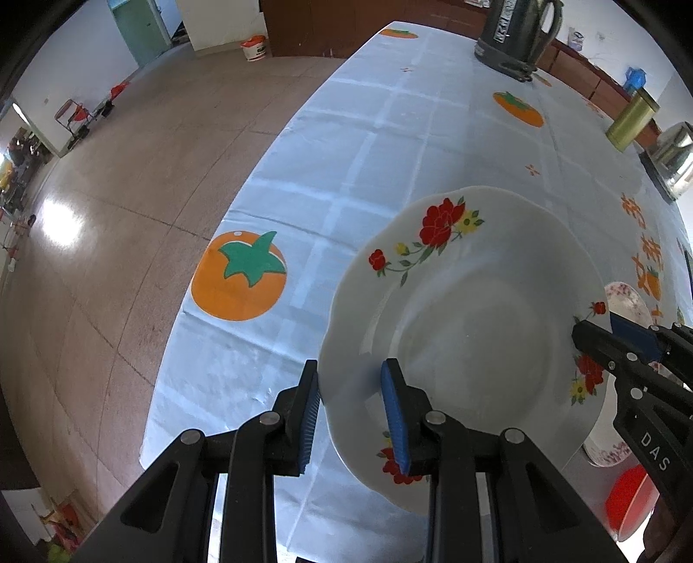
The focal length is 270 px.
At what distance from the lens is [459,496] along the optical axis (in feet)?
0.145

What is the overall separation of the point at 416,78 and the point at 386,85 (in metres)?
0.058

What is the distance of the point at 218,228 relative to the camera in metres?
0.217

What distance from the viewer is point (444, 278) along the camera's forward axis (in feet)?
0.429

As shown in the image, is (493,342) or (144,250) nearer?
(493,342)

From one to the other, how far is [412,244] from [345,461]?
0.341ft

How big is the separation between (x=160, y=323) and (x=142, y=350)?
187 mm

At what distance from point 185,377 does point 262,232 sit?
13.9cm

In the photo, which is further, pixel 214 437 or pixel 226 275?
pixel 226 275

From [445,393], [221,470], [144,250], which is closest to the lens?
[221,470]

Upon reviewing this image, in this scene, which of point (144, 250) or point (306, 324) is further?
point (144, 250)

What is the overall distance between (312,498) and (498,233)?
0.214m

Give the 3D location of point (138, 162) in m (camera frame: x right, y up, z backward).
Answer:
(-1.651, 1.065, -1.389)

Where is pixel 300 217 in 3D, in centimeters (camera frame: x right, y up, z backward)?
(-4.1, 6.8, -21.6)

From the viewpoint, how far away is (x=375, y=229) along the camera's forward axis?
210 mm

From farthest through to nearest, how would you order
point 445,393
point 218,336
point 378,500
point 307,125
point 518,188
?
point 307,125
point 518,188
point 218,336
point 378,500
point 445,393

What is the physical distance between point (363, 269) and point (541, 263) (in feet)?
0.342

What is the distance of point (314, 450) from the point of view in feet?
0.543

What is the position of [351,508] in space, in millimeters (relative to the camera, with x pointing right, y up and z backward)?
(2, -156, -152)

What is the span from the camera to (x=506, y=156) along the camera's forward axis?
0.771ft

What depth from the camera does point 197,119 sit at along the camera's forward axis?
1.452m

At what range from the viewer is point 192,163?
1.315m

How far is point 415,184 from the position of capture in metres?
0.222
